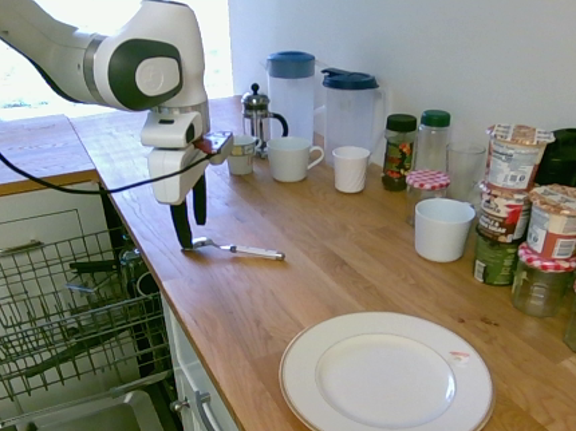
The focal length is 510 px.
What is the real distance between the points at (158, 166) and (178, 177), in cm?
3.0
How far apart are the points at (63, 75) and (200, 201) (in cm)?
28.7
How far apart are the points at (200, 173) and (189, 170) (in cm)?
4.8
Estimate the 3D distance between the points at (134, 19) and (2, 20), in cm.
14.9
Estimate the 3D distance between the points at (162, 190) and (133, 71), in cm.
16.4
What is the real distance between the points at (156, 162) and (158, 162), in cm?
0.4
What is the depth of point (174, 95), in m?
0.679
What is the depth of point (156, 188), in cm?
72.6
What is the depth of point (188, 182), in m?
0.768
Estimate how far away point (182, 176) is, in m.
0.745
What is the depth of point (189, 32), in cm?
68.3
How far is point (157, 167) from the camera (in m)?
0.713
